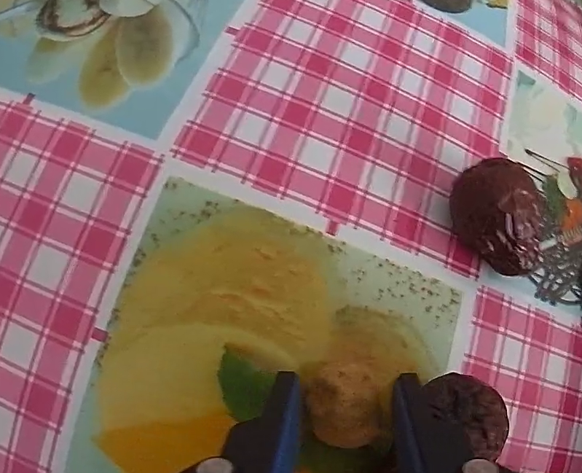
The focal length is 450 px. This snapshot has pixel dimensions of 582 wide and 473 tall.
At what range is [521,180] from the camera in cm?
14.1

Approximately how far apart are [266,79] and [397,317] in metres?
0.099

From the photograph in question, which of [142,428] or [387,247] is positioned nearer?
[142,428]

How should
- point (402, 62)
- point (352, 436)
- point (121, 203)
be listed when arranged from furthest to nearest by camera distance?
1. point (402, 62)
2. point (121, 203)
3. point (352, 436)

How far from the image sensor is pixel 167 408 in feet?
0.400

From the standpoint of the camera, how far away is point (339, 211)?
153 millimetres

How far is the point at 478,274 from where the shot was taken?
0.521 ft

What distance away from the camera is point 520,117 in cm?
18.7

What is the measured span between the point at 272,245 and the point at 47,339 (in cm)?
7.8

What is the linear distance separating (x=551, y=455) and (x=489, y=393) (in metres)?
0.065

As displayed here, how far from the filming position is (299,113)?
16.1 centimetres

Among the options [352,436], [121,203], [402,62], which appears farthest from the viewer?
[402,62]

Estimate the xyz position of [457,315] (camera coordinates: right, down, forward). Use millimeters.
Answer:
(60, 28, 152)

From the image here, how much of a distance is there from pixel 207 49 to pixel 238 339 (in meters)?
0.108

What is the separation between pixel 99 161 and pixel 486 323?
149mm

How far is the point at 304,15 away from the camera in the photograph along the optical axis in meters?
0.175

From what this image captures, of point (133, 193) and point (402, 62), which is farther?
point (402, 62)

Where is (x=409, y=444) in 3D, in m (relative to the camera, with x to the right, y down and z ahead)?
(0.023, 0.042, 0.080)

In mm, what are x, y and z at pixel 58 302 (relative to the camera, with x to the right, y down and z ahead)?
(-72, 19, 123)

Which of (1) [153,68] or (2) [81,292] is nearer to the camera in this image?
(2) [81,292]

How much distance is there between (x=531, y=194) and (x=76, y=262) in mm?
153

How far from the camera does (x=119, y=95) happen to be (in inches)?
5.79

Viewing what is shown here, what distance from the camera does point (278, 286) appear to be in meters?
0.141
